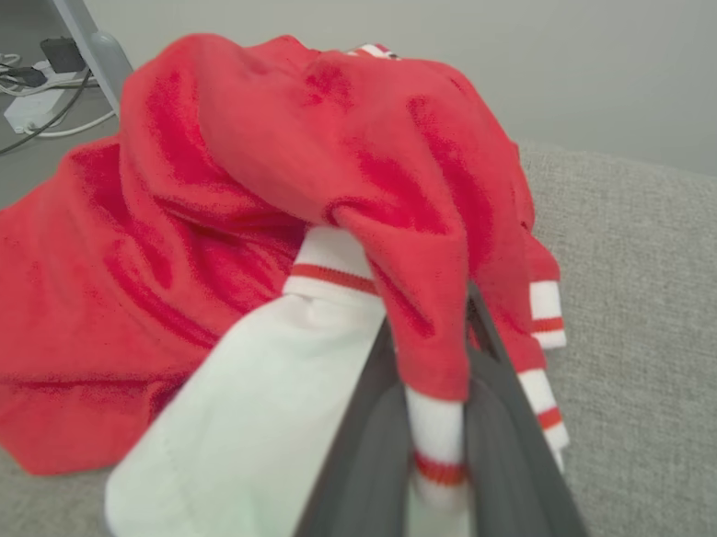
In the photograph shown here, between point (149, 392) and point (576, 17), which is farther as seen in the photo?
point (576, 17)

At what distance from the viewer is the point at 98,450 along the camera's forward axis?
14.6 cm

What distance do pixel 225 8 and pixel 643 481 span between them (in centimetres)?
58.4

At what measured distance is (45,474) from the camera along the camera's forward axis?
14.9 cm

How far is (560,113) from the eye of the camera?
0.42 meters

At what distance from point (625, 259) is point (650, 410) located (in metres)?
0.06

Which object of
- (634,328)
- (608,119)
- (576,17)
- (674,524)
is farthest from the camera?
(608,119)

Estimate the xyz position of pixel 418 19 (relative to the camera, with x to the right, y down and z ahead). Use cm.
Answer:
(5.7, -24.1, 42.5)

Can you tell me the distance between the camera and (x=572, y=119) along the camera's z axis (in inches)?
16.62

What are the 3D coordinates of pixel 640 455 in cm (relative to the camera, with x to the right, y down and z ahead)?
(7.6, 5.1, 11.0)

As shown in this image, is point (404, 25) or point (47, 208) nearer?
point (47, 208)

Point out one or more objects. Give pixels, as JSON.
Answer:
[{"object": "grey metal leg", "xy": [77, 18]}]

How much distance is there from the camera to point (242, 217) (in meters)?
0.14

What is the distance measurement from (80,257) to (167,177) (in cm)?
4.7

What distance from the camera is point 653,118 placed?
14.97 inches

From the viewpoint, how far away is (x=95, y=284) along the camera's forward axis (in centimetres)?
15.9

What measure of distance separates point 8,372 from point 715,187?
27.9cm

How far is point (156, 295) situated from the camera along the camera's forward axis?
0.483ft
